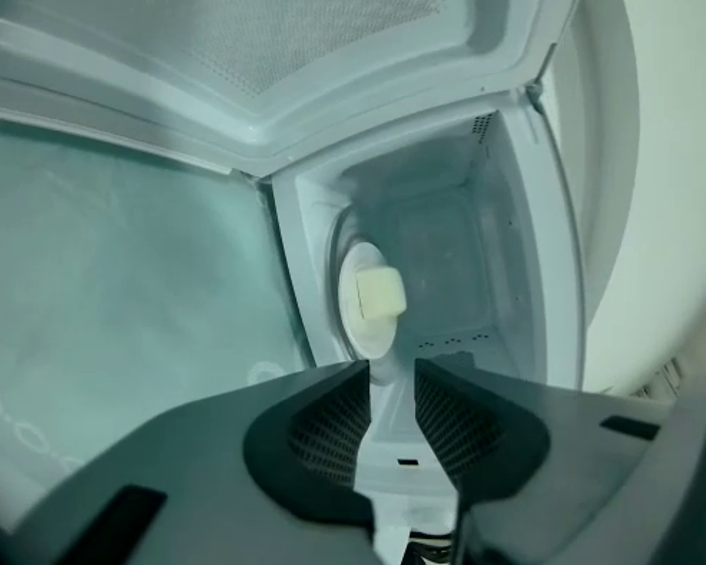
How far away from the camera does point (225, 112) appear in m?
0.101

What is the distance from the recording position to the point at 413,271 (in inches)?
15.98

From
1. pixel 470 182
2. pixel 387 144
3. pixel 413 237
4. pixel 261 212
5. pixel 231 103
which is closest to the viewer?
pixel 231 103

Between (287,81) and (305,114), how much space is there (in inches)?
1.03

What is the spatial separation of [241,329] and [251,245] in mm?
71

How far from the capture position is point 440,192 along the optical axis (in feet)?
1.122

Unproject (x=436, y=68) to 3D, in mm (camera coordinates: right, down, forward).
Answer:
(41, -118, 79)

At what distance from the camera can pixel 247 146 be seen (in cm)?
13.2

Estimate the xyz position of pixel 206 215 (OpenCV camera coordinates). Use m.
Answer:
(-0.114, -0.048, 0.151)

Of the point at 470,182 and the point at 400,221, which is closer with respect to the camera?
the point at 470,182

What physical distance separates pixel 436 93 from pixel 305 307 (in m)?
0.198

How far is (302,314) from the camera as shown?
0.206 m

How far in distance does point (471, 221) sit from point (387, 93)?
0.305 m

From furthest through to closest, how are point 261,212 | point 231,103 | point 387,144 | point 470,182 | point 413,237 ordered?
point 413,237 > point 470,182 > point 261,212 > point 387,144 > point 231,103

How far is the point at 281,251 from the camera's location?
0.220 metres

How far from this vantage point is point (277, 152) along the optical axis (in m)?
0.147

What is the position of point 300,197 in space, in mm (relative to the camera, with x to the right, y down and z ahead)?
(-49, -75, 185)

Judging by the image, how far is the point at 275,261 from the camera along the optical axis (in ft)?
0.698

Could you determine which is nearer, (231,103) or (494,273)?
(231,103)

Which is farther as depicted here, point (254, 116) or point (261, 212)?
point (261, 212)

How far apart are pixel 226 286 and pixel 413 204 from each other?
32.8 centimetres

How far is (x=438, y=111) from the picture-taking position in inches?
4.56

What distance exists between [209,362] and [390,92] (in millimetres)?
212
